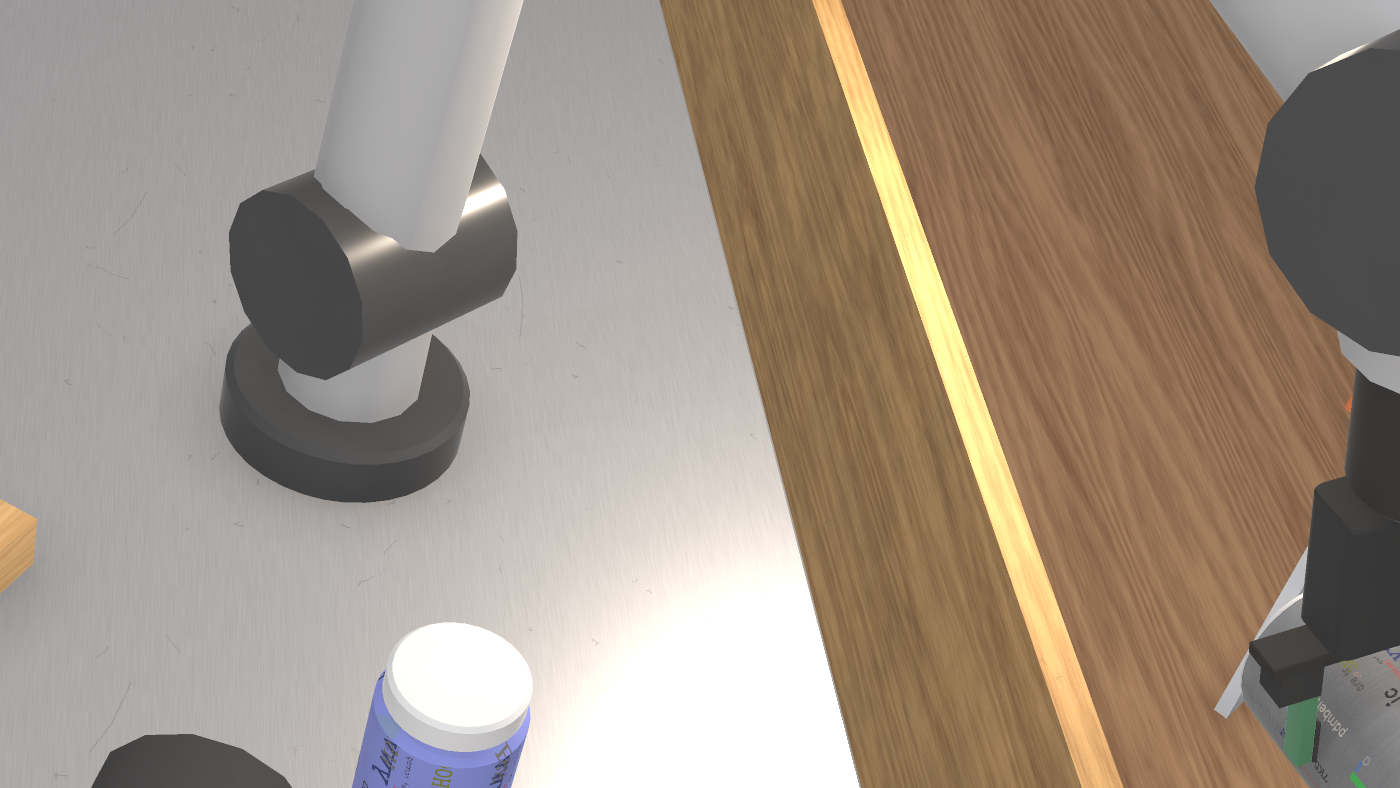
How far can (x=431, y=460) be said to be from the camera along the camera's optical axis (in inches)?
47.97

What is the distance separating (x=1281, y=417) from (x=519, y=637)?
5.084ft

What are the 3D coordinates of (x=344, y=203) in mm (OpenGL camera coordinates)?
(-169, 91, -1124)

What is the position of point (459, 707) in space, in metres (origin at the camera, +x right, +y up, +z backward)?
(-0.096, -0.125, -0.940)

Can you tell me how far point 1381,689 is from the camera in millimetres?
861

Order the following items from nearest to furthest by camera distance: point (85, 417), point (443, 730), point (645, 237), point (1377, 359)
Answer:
point (1377, 359) < point (443, 730) < point (85, 417) < point (645, 237)

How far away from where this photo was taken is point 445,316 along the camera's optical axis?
3.872ft

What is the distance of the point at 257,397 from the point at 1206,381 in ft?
5.120

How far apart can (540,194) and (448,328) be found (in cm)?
15.3

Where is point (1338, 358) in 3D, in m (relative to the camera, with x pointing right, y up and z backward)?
(0.718, 0.040, -2.656)

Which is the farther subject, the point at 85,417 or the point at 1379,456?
the point at 85,417

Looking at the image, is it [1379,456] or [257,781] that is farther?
[1379,456]

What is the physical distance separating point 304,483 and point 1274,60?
61.7 centimetres

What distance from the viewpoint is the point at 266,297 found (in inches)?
45.93

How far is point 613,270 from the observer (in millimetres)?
1417

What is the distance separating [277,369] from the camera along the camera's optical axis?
1.224 metres

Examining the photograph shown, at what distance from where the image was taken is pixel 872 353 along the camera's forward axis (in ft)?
4.344

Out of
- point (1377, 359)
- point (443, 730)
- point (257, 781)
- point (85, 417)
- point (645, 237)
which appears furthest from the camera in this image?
point (645, 237)

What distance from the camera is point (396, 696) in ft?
3.079

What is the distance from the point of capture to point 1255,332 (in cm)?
265.4

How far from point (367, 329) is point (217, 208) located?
0.280 meters

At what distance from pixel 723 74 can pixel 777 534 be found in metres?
0.493

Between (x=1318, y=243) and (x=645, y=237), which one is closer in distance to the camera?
(x=1318, y=243)
